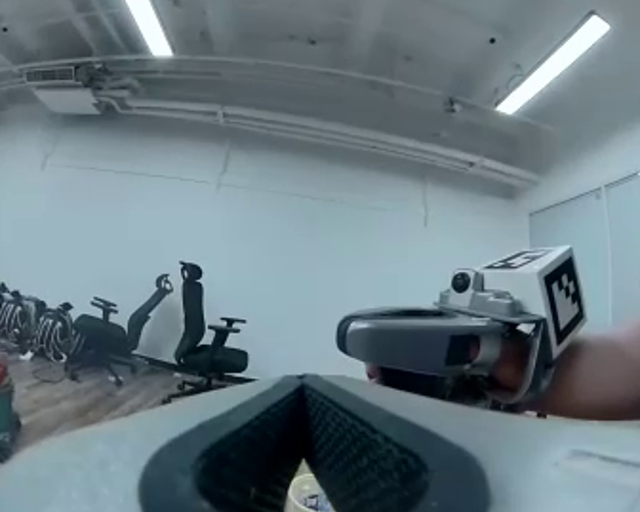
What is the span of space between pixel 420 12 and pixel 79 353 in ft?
14.323

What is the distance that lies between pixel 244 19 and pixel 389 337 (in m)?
3.247

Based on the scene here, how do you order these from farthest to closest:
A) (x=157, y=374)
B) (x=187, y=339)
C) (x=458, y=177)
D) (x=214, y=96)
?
(x=458, y=177) → (x=214, y=96) → (x=157, y=374) → (x=187, y=339)

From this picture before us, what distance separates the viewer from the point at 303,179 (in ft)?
9.991

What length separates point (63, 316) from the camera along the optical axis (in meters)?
2.046

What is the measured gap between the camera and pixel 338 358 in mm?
2839

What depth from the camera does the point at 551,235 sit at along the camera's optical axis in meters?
2.758

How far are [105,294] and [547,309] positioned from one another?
3370 mm

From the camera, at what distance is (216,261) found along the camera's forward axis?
9.156 feet

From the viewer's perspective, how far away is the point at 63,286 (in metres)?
2.462

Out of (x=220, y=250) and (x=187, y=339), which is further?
(x=220, y=250)

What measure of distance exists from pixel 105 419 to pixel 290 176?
2.698 m

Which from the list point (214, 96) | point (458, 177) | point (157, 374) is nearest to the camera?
point (157, 374)

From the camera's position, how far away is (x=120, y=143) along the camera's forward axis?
109.96 inches

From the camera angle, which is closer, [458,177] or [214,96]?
[214,96]

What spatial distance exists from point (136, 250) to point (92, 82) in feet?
6.357

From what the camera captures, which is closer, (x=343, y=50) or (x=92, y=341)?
(x=92, y=341)

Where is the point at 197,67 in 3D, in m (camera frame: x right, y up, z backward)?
(-1.253, 1.967, -2.508)

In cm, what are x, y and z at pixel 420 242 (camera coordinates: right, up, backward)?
(109.5, 14.0, -311.5)

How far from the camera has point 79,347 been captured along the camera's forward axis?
2.052 metres

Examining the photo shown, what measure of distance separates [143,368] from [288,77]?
330.9cm

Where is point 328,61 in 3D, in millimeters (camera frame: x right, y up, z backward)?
(126, 2135, -2816)

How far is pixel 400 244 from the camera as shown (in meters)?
3.085
